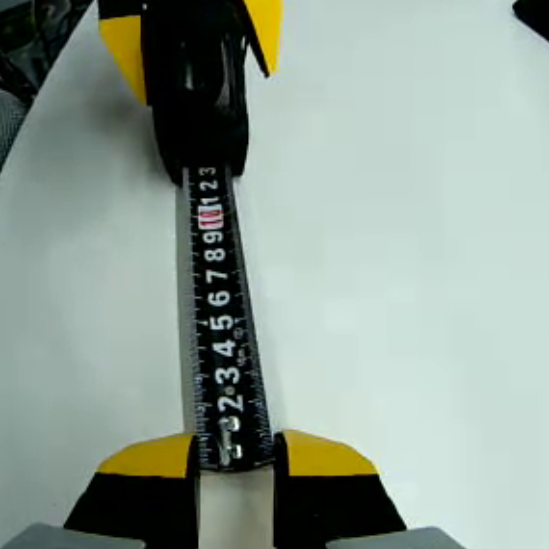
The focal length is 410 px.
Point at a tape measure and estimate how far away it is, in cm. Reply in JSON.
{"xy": [226, 374], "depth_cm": 13.3}
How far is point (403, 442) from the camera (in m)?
0.125
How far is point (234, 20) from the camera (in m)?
0.173
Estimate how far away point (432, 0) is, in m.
0.377
